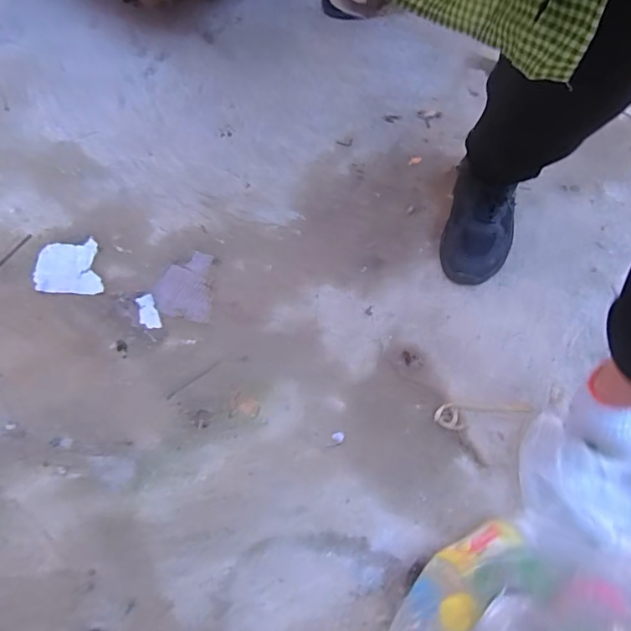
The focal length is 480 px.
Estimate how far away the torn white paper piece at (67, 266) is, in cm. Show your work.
Edges: (32, 282), (102, 282)
Actual size ≈ 10.6 cm
Apparent size = 102 - 32 = 70 px
Depth = focal length × actual size / apparent size = 480 × 10.6 / 70 = 72.7 cm
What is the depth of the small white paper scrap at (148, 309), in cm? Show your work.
Edges: (142, 295), (153, 329)
Actual size ≈ 5.2 cm
Apparent size = √((153 - 142)² + (329 - 295)²) = 36 px
Depth = focal length × actual size / apparent size = 480 × 5.2 / 36 = 69.3 cm
